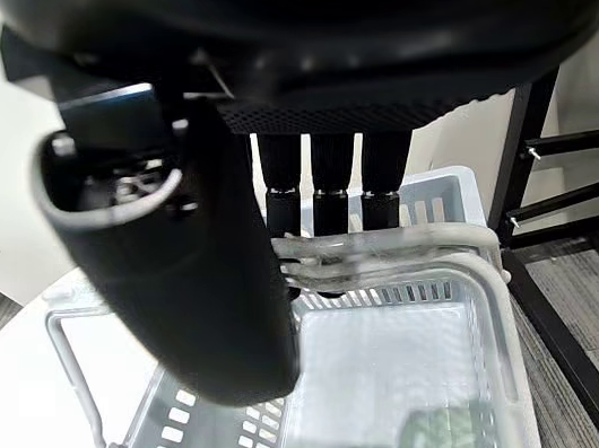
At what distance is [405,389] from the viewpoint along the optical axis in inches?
14.33

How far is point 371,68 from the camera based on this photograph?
0.206 feet

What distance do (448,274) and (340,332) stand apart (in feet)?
1.112

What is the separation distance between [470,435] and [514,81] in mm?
361

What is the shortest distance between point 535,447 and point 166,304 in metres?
0.148

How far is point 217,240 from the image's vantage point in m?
0.062

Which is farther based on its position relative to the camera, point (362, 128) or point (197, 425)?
point (197, 425)

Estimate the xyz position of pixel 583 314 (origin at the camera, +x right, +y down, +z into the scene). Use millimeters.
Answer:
(652, 208, 767)

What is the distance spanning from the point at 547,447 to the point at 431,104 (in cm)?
83.3

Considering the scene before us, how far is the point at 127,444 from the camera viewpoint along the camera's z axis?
0.213 metres

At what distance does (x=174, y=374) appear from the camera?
0.079 meters

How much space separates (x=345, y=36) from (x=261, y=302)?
0.052m

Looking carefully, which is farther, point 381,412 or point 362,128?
point 381,412

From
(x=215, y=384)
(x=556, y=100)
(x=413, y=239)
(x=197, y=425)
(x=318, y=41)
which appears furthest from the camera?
(x=556, y=100)

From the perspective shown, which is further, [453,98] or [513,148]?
[513,148]

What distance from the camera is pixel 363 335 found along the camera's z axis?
1.378ft

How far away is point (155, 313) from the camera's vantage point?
64 millimetres

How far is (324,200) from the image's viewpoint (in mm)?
127

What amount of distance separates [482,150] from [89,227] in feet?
2.534

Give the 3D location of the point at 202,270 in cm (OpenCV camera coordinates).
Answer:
(-1.8, 0.8, 6.2)

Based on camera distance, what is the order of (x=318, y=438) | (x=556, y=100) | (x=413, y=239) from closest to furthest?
(x=413, y=239)
(x=318, y=438)
(x=556, y=100)

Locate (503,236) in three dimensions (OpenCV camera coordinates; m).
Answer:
(0.476, 0.030, 0.792)

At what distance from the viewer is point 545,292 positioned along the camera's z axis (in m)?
0.829
